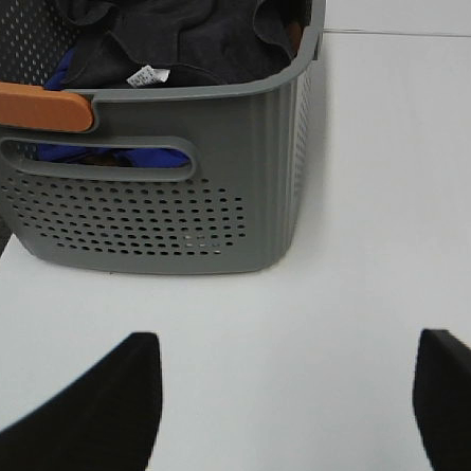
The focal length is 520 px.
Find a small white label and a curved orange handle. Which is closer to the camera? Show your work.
Small white label: at (146, 75), depth ≈ 46.5 cm
Curved orange handle: at (19, 106), depth ≈ 29.1 cm
Depths: 29.1 < 46.5
Closer to the camera: curved orange handle
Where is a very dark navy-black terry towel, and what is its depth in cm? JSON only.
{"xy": [193, 42], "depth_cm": 50.8}
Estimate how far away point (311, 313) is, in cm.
41.0
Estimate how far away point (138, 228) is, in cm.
38.1
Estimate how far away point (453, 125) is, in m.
0.567
